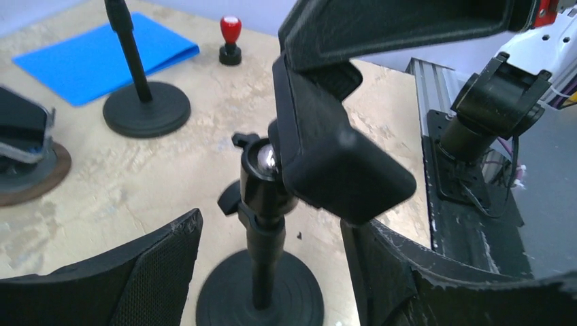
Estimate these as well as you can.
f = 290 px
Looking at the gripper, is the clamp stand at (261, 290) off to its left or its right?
left
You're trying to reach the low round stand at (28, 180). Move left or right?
left
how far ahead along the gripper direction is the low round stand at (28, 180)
11.1cm
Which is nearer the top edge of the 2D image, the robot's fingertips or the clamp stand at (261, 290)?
the robot's fingertips
